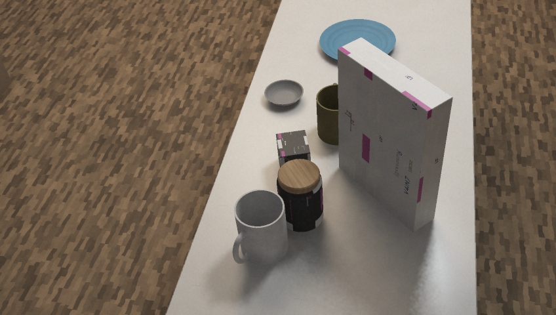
(1) What is the distance between the camera and the surface at (275, 86) in cm?
Solution: around 144cm
(2) What is the distance between the camera and the plate seen at (354, 31) in cm?
Solution: around 158cm
(3) What is the distance between the camera and the surface at (221, 221) in cm?
Solution: around 118cm
(4) What is the distance between the camera and the box seen at (391, 131) in cm?
Solution: around 103cm
(5) What is the distance between the camera and the bowl seen at (284, 92) in cm?
Solution: around 143cm
(6) What is the distance between the camera and the surface at (249, 218) in cm?
Solution: around 113cm
